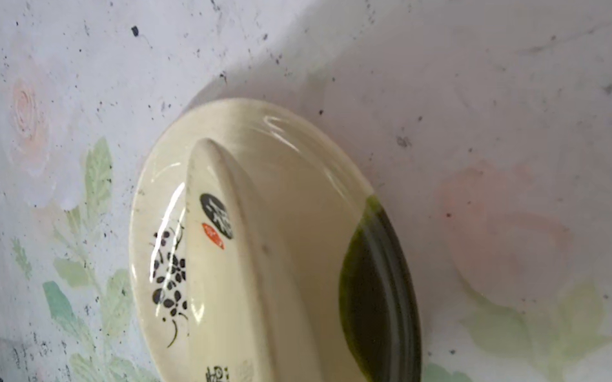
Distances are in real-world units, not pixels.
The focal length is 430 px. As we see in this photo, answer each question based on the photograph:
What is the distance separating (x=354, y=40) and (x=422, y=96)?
3.0 cm

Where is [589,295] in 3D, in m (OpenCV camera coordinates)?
(0.077, 0.027, 0.111)

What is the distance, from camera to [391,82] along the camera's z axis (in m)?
0.139

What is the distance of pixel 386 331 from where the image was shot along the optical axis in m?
0.136

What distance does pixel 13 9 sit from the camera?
292 mm

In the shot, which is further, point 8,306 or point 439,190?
point 8,306

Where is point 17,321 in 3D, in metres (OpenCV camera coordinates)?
(-0.242, 0.105, 0.372)

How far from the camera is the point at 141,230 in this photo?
20.8 cm

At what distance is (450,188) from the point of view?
5.16 inches

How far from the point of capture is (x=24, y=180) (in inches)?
12.63

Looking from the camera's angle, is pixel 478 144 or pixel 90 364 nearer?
pixel 478 144

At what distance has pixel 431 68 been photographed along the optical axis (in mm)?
131

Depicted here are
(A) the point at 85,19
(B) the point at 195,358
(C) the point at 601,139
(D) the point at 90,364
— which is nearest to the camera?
(C) the point at 601,139

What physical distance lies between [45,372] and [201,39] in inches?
11.98

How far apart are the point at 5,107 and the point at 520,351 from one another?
1.154 ft

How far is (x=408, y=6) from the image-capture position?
0.134 metres

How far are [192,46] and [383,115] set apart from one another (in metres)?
0.097

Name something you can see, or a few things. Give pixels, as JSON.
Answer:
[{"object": "cream plate", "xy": [257, 322]}]
